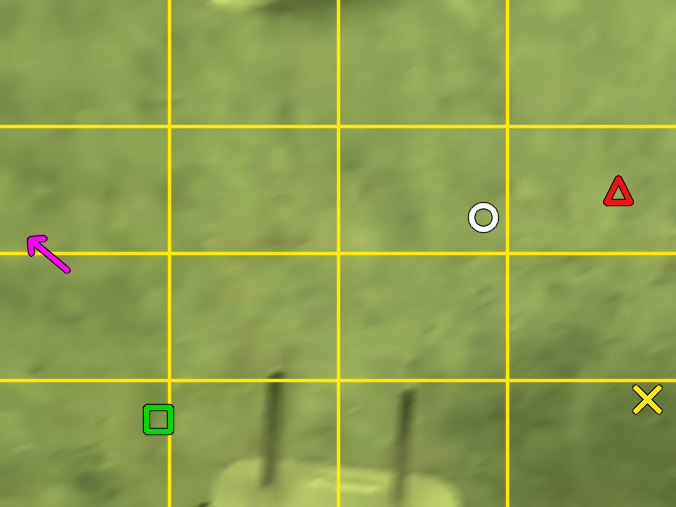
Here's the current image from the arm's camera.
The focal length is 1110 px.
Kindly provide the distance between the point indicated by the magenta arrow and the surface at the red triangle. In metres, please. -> Going straight from the point indicated by the magenta arrow to the surface at the red triangle covers 0.094 metres.
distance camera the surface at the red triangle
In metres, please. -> The distance between the camera and the surface at the red triangle comes out to 0.181 metres.
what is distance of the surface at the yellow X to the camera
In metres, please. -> Seen from the camera, the surface at the yellow X lies at a depth of 0.193 metres.
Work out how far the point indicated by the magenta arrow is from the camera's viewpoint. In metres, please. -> Looking through the camera, the point indicated by the magenta arrow is about 0.176 metres away.
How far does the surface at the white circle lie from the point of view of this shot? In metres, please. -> The photo places the surface at the white circle at a depth of 0.181 metres.
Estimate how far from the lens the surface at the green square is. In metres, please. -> The surface at the green square has a depth from the camera of 0.186 metres.
